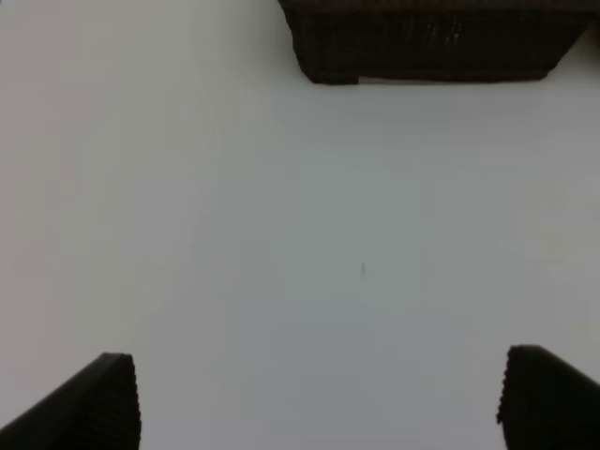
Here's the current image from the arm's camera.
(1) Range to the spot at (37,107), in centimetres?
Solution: 51.2cm
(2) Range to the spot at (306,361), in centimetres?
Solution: 37.8cm
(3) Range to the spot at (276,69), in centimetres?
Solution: 55.0cm
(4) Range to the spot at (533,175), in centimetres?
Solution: 48.1cm
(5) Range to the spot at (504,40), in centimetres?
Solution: 48.7cm
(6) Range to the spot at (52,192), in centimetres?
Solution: 45.7cm
